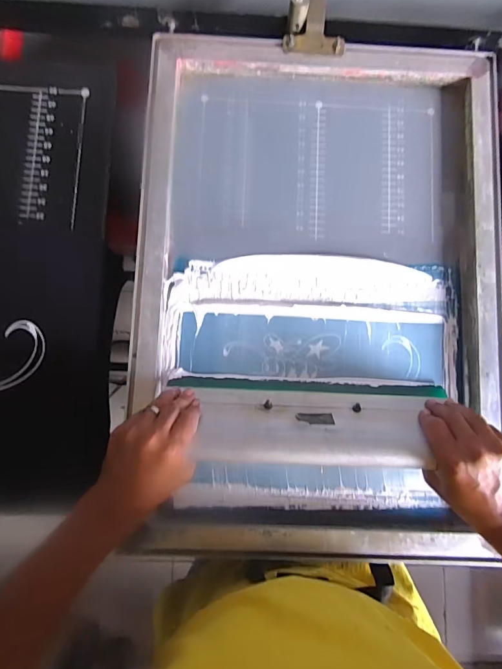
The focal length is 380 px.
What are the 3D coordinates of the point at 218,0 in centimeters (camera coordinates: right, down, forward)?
(-5.0, -52.0, 59.8)

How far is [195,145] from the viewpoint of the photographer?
1.741 ft

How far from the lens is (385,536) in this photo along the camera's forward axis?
44.4 centimetres

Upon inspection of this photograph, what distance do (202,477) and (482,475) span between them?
307 millimetres

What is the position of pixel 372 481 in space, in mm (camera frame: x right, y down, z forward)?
(152, 184, 476)

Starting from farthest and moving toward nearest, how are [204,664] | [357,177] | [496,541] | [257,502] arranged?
1. [357,177]
2. [257,502]
3. [496,541]
4. [204,664]

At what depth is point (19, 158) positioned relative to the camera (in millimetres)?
518

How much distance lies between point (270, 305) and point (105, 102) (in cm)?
36.1

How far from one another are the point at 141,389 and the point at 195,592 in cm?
28.8

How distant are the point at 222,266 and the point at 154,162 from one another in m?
0.16

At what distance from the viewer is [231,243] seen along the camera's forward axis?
51.2 cm

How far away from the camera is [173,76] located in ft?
1.68

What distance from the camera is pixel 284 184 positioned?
519 millimetres

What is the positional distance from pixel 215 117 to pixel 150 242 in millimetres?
206

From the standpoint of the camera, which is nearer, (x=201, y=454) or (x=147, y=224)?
(x=201, y=454)

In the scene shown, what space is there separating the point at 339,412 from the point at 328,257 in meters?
0.21

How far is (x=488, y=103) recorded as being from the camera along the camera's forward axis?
1.658 feet

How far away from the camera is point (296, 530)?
44.8cm

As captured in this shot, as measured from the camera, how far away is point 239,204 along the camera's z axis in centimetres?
51.9

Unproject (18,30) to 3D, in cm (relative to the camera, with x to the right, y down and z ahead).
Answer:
(-33.9, -44.3, 56.9)

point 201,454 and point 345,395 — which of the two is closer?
point 201,454

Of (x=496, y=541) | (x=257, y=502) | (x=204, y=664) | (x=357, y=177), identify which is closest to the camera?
(x=204, y=664)

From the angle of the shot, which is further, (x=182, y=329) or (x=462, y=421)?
(x=182, y=329)
